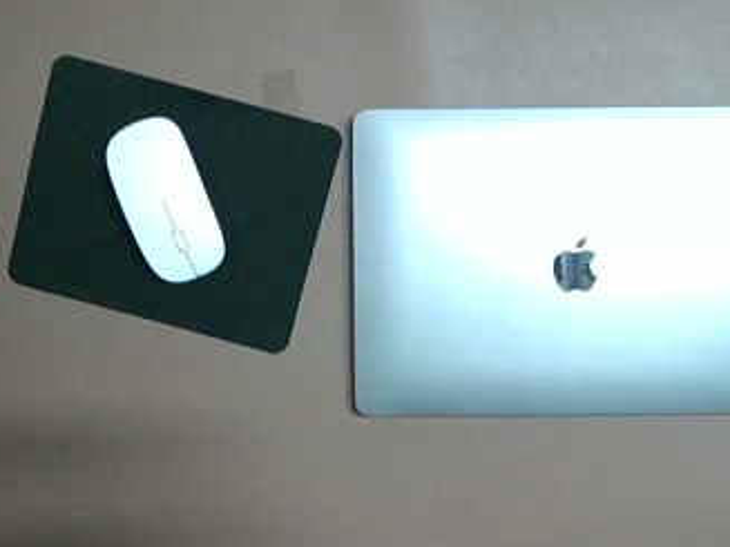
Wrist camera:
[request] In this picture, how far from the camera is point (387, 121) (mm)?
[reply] 605 mm.
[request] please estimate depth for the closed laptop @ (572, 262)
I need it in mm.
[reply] 608 mm.
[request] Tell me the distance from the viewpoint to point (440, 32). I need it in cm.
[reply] 61.0 cm.
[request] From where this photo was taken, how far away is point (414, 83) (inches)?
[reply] 24.0 in.
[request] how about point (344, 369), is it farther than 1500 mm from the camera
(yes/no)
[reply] No.
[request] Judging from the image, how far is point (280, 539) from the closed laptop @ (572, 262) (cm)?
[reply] 28.6 cm.
